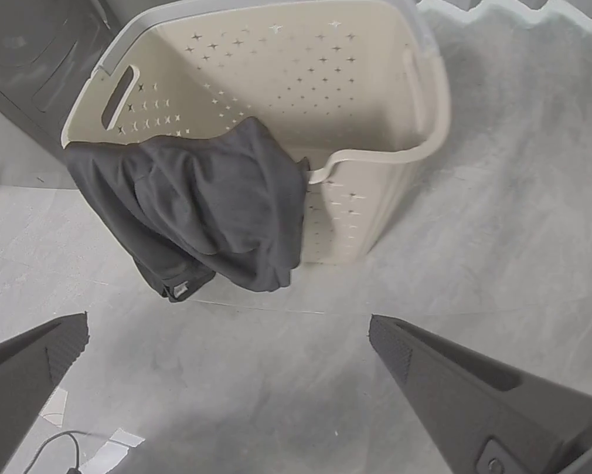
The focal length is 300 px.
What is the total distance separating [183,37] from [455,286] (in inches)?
23.04

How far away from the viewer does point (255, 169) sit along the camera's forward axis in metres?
0.238

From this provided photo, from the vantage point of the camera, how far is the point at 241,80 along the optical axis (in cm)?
44.1

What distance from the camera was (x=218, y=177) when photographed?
23.6cm

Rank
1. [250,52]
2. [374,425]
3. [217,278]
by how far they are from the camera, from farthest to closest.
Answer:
1. [217,278]
2. [374,425]
3. [250,52]

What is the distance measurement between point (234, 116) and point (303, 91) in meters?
0.152

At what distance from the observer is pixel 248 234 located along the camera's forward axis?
286 mm

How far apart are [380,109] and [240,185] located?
299mm

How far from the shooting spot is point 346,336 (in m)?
0.503

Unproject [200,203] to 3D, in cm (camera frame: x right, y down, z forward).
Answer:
(-7.8, -2.6, 24.2)

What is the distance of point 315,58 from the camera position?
1.280 ft

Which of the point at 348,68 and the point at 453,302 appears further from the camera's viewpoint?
the point at 453,302

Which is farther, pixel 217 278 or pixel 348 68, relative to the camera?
pixel 217 278

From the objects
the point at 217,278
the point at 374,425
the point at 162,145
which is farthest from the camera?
the point at 217,278

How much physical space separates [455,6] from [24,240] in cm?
139.1

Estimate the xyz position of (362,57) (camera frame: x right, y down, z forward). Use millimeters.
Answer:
(102, -238, 375)

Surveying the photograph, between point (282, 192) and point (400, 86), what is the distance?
0.222m

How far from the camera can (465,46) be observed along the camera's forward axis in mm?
666

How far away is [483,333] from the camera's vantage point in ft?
1.573

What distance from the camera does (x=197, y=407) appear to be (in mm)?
484

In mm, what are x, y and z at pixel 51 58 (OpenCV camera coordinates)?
(-481, -341, 406)

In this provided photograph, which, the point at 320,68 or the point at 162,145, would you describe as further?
the point at 320,68

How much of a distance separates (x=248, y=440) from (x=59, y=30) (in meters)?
0.859
